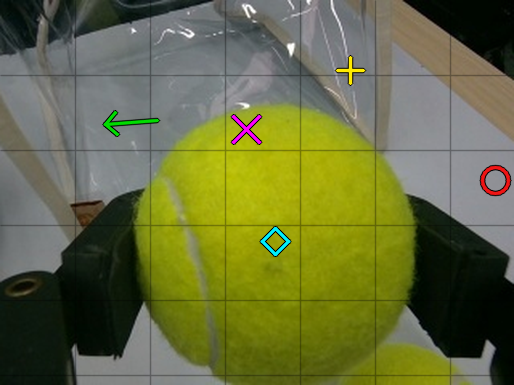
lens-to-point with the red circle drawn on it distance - 11 inches
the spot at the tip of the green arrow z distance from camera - 12 inches
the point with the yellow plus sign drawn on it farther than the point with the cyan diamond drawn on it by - 12 inches
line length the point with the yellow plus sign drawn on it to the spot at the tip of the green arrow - 10 inches
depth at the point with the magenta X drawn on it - 3 inches
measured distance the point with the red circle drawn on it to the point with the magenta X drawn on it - 11 inches
